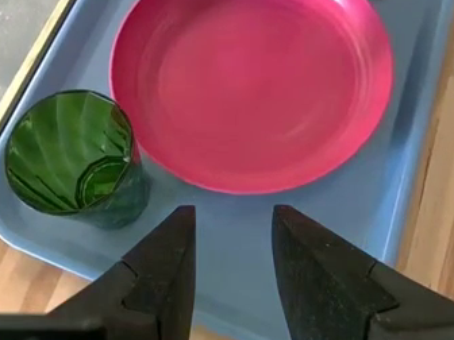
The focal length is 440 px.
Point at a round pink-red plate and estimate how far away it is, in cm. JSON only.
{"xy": [254, 60], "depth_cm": 42.2}
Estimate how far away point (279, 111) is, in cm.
39.9
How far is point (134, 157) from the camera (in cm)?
29.7
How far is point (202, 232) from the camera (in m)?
0.376
